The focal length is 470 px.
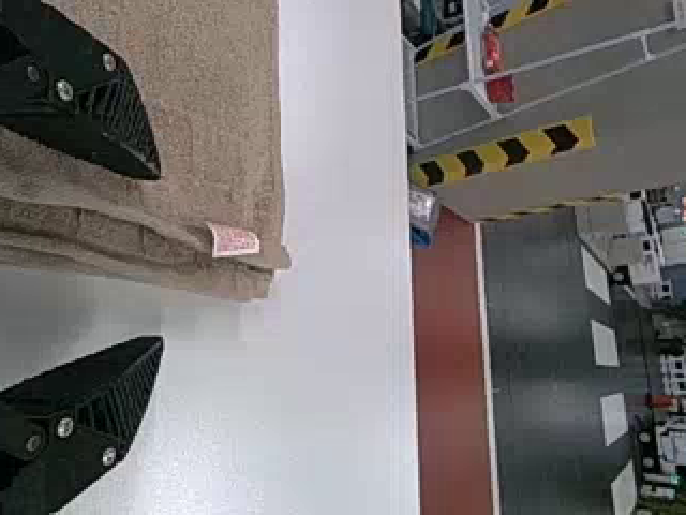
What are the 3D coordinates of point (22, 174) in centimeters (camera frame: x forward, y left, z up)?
(16.6, 11.8, 3.0)

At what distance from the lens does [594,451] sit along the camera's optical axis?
4967 mm

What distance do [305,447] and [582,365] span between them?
5.499m

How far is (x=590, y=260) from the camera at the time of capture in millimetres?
6432

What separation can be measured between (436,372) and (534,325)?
1.831 m

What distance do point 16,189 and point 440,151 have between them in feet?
7.008

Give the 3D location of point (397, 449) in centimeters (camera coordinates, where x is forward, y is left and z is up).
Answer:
(36.6, -4.3, -15.1)

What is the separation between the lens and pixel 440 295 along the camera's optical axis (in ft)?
8.249

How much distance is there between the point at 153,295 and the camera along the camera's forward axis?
0.220 m

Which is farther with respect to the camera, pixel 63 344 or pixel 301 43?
pixel 301 43

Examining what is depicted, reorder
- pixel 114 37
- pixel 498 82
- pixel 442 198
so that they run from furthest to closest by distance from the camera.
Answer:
1. pixel 442 198
2. pixel 498 82
3. pixel 114 37

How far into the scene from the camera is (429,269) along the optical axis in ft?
8.003

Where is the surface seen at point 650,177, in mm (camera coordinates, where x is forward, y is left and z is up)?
(2186, -1430, 375)

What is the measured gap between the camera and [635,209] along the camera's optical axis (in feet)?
22.873

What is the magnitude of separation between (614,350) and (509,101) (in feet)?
20.921

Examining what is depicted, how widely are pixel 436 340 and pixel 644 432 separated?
25.126 feet

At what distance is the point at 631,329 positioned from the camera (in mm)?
9006

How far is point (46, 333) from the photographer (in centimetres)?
17.8

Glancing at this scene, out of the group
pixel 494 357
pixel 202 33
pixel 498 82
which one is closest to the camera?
pixel 202 33

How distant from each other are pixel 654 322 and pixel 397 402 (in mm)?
14339

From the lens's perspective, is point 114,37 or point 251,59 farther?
point 251,59

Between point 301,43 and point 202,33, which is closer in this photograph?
point 202,33

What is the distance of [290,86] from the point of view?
1.065 feet
